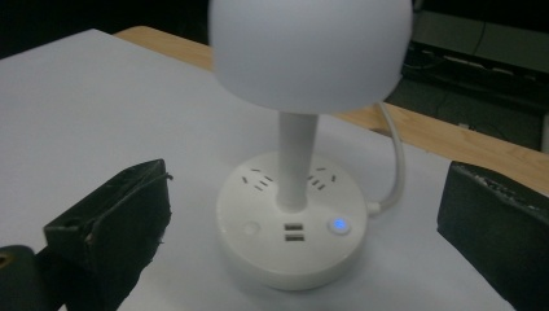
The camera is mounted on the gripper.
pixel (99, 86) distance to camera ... 38 cm.
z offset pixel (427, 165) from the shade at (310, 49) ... 19 cm.
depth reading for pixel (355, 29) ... 10 cm.
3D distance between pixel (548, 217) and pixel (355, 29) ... 8 cm.
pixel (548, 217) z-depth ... 6 cm.
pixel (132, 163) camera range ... 28 cm.
